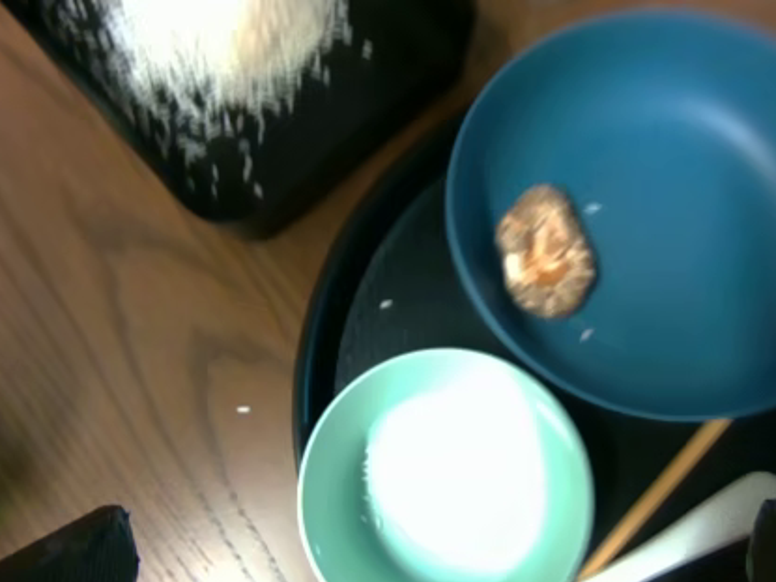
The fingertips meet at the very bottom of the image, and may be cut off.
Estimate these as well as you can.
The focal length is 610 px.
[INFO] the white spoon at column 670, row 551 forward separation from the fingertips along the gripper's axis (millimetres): 144
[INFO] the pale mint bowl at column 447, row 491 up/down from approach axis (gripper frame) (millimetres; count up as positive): -118
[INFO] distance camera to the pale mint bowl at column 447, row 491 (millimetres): 291
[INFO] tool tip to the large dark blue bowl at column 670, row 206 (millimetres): 280
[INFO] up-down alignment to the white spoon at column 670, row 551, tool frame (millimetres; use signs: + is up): -138
